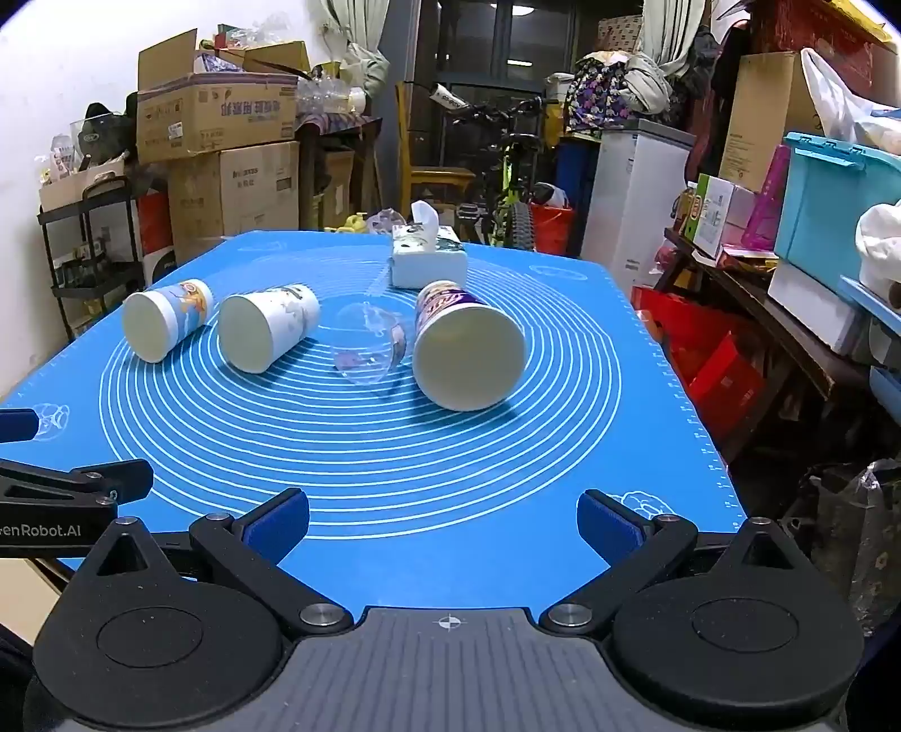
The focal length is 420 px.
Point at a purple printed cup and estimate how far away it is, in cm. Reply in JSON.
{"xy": [464, 349], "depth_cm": 29.1}
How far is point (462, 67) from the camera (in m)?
2.510
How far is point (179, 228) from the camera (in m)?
1.017
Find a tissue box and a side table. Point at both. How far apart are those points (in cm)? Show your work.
Tissue box: pixel (429, 261), depth ≈ 48.6 cm
Side table: pixel (765, 298), depth ≈ 67.7 cm
Gap in the image plane ≈ 68.2 cm
Depth gap = 67.7 − 48.6 = 19.1 cm
Total distance = √(gap in the image plane² + depth gap²) = √(68.2² + 19.1²) = 70.8 cm
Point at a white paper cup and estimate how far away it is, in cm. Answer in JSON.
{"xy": [264, 333], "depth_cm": 30.8}
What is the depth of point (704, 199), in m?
0.923
